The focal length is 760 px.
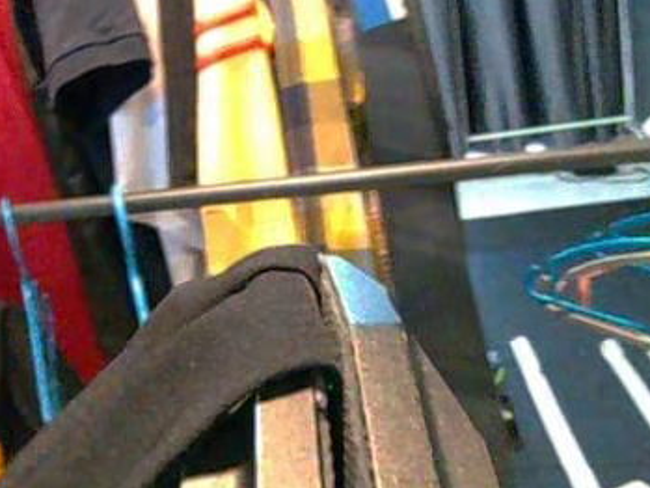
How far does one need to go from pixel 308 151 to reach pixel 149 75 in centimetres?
14.0

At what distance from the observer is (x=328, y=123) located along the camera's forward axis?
57.8cm

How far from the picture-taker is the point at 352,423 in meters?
0.077

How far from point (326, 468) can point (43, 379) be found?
24.40 inches

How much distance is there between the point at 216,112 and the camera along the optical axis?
58.3 cm

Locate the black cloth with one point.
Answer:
[116,474]

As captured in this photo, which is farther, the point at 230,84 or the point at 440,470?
the point at 230,84

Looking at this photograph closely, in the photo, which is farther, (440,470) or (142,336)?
(142,336)

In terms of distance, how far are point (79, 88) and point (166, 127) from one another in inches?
3.56

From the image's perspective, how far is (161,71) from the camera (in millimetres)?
594

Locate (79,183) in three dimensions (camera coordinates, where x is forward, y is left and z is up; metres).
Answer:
(0.752, 0.253, 0.062)

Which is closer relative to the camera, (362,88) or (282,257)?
(282,257)

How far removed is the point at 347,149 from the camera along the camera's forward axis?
1.917 ft

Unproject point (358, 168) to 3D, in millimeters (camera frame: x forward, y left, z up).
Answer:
(593, -25, 60)

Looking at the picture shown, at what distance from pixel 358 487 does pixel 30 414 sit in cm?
65.1

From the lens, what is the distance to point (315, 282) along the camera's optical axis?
103mm

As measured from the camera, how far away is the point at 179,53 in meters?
0.584

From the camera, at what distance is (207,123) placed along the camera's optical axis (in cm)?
58.6
